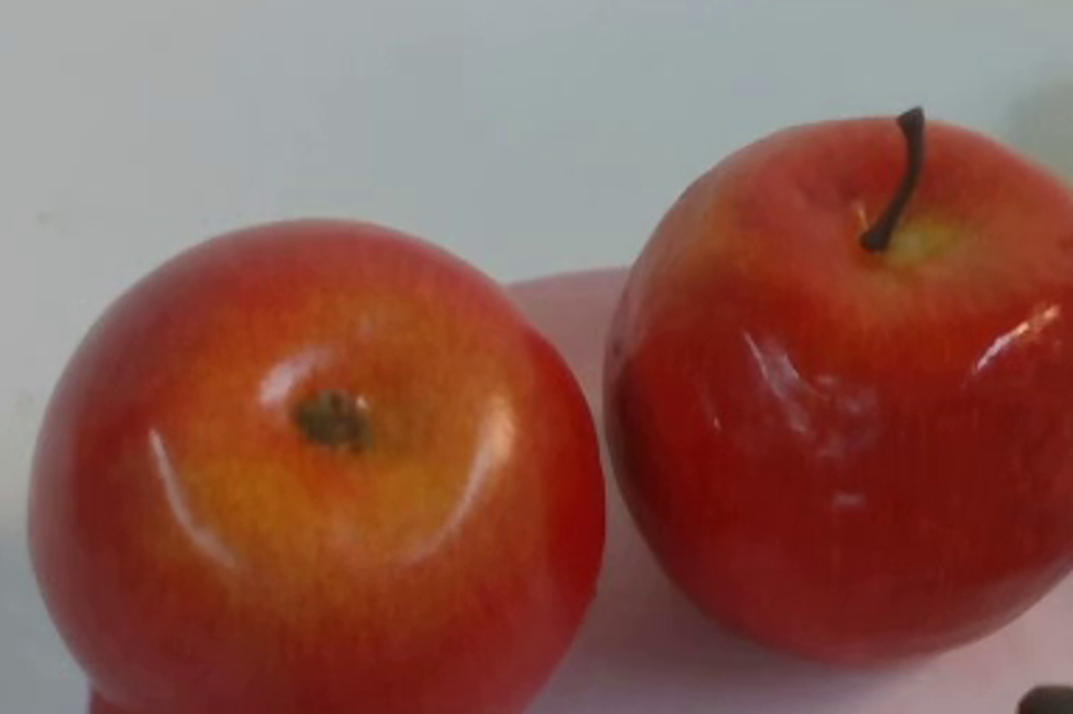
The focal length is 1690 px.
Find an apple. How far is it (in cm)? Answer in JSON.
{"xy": [878, 404], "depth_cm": 18.1}
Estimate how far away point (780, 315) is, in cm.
18.6
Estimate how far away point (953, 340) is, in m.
0.18
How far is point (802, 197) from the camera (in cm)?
20.1
